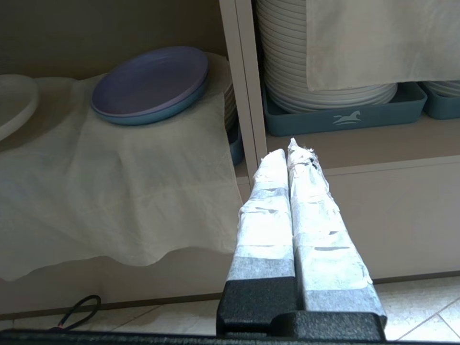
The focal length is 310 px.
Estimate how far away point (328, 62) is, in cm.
42.8
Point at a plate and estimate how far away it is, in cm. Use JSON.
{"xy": [156, 79], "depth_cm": 52.5}
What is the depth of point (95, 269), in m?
0.60
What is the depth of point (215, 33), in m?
0.62
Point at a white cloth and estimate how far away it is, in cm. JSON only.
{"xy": [88, 188], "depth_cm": 45.3}
